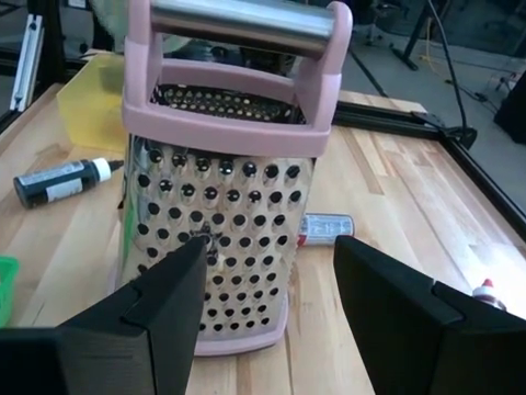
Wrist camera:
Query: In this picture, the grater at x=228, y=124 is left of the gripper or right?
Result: left
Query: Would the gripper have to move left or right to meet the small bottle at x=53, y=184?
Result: left
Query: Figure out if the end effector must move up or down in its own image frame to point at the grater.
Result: up
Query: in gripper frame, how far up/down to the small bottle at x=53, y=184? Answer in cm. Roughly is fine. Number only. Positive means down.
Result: 7
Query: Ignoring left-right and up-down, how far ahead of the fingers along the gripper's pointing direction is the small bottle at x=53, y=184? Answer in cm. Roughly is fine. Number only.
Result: 26
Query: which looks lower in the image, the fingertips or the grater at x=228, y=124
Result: the fingertips
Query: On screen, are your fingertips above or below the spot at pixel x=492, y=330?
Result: above
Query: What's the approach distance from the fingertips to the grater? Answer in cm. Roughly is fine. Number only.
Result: 8
